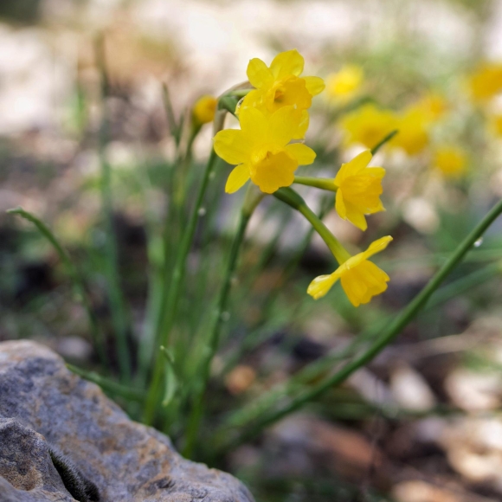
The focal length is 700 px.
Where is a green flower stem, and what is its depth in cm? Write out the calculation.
Location: (176, 292)
Edge pixels: (144, 421), (212, 149)
Size in pixels = √((212 − 144)² + (421 − 149)²) = 280 px
Real size ≈ 7.2 cm
Depth = focal length × real size ÷ size in pixels = 700 × 7.2 ÷ 280 = 18.0 cm
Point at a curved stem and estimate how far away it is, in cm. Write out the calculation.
Location: (313, 222)
Edge pixels: (281, 188), (347, 259)
Size in pixels = √((347 − 281)² + (259 − 188)²) = 97 px
Real size ≈ 2.1 cm
Depth = focal length × real size ÷ size in pixels = 700 × 2.1 ÷ 97 = 15.2 cm
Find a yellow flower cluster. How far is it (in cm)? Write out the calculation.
Location: (285, 156)
Edge pixels: (254, 59), (382, 291)
Size in pixels = √((382 − 254)² + (291 − 59)²) = 265 px
Real size ≈ 5.4 cm
Depth = focal length × real size ÷ size in pixels = 700 × 5.4 ÷ 265 = 14.3 cm
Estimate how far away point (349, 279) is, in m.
0.149
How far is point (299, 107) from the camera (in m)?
0.143
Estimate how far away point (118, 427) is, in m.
0.159
